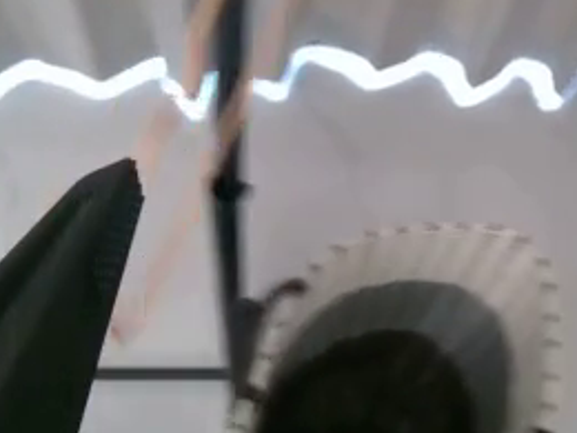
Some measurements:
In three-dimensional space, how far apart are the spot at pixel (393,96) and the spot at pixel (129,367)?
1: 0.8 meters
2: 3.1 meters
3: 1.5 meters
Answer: 1
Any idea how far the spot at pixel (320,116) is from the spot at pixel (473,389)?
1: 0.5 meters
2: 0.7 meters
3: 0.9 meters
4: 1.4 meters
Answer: 2
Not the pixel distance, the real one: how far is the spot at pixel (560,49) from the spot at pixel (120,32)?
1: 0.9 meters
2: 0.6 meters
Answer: 1
